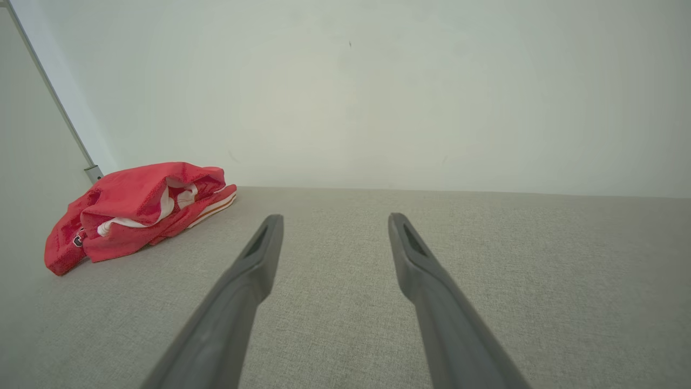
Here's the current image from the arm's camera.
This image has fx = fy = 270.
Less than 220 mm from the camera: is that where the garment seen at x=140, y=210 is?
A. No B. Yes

A. No

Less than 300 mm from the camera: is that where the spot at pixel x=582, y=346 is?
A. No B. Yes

B. Yes

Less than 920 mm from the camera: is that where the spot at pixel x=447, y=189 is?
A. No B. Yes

B. Yes

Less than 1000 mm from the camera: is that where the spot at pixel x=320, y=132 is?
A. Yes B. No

A. Yes

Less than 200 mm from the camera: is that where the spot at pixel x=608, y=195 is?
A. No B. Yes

A. No

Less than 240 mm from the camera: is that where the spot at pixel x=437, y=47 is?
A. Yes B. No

B. No

